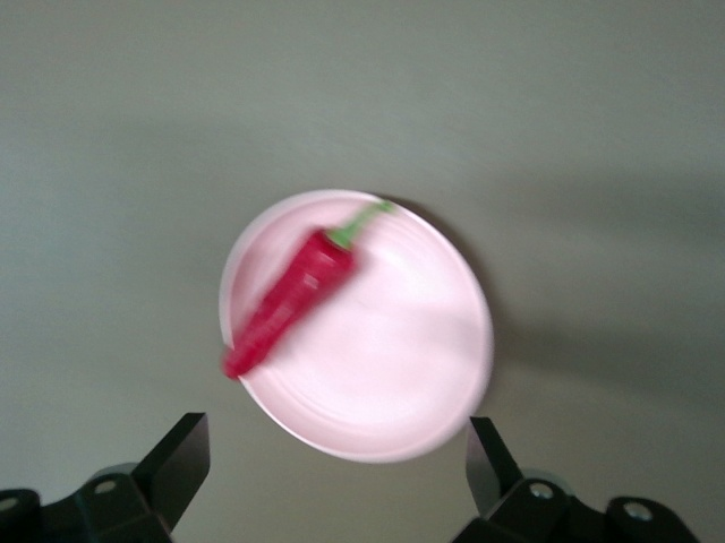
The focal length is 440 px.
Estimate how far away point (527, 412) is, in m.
0.30
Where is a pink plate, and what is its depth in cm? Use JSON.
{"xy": [408, 373], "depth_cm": 31.9}
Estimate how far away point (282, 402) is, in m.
0.35
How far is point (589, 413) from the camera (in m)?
0.29
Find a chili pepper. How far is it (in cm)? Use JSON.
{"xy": [289, 300], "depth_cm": 29.9}
